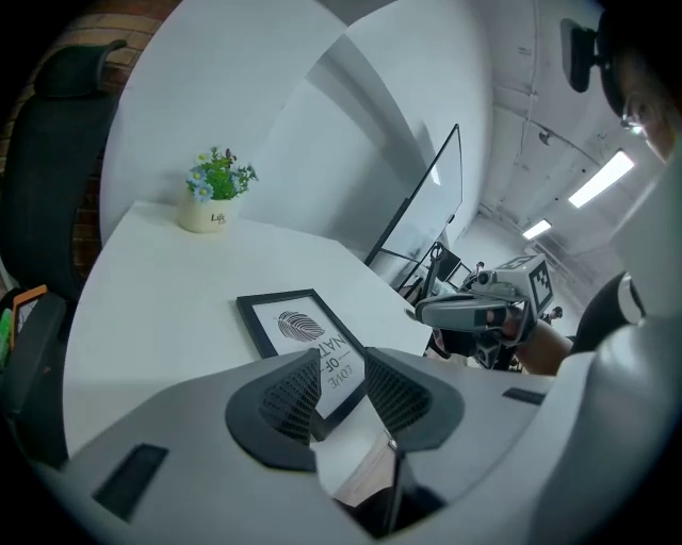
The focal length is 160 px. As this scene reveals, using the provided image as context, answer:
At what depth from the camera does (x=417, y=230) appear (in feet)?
3.683

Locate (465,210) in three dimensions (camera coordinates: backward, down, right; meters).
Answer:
(-2.580, -1.171, 2.366)

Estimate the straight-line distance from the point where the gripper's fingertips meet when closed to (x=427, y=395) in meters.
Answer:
0.068

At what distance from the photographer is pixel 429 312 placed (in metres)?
0.164

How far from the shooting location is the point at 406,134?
715mm

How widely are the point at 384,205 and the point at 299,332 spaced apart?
3.926 feet

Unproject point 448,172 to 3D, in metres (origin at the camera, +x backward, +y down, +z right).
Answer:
(-0.895, -0.674, 0.724)

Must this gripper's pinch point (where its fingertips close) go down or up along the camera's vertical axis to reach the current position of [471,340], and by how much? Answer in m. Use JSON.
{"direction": "down", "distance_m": 0.039}

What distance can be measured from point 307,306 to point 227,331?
0.141m

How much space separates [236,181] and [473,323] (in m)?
0.452

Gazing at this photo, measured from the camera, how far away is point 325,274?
448mm

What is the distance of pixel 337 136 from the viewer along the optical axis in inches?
24.91

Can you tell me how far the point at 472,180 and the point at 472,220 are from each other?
265.2cm

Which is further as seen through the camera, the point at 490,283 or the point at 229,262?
the point at 229,262

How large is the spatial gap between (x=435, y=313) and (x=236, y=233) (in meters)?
0.450

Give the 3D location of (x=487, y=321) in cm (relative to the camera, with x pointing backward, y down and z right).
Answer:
(-14.1, 5.8, 16.2)

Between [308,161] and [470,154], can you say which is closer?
[308,161]

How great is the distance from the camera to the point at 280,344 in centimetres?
18.9

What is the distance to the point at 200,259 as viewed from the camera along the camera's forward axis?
22.8cm

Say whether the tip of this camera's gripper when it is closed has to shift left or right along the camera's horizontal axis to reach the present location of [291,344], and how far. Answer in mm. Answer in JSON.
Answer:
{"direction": "left", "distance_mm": 77}

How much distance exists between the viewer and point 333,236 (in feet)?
3.446

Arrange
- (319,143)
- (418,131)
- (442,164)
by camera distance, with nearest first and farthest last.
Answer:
1. (319,143)
2. (418,131)
3. (442,164)

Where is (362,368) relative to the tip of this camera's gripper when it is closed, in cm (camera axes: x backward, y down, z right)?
(-11.2, 9.7, 2.2)

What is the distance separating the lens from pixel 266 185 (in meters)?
0.594

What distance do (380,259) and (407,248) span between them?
49.5cm

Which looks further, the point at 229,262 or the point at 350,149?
the point at 350,149

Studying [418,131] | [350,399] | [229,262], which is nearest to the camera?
[350,399]
